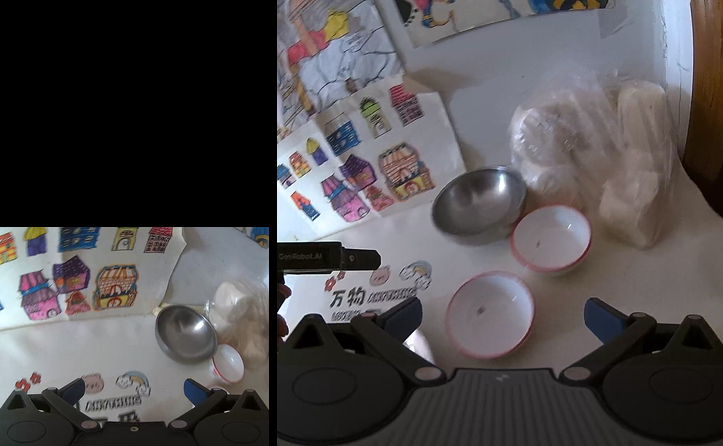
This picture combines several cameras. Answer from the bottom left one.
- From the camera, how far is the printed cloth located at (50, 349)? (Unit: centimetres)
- 24.8 centimetres
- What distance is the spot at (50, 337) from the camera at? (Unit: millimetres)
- 262 millimetres
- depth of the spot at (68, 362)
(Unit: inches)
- 9.6 inches
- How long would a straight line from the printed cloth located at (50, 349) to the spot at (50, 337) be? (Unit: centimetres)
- 2.8 centimetres
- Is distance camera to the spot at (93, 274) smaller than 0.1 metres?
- no
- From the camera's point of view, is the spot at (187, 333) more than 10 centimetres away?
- yes
